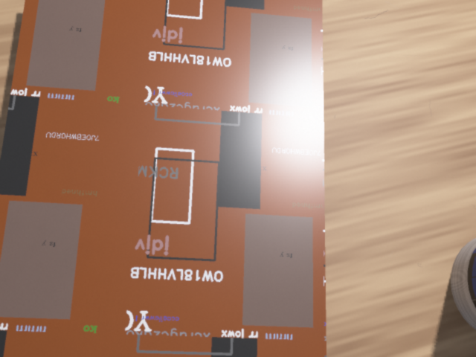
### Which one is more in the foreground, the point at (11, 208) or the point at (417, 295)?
point at (11, 208)

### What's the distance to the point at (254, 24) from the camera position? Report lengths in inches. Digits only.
9.7

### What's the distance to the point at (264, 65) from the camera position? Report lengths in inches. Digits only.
9.5

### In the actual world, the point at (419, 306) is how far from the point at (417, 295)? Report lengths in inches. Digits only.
0.2

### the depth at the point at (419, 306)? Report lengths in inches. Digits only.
9.8

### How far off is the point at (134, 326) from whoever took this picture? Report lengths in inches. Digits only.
8.1

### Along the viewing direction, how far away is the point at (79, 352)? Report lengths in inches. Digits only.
7.9

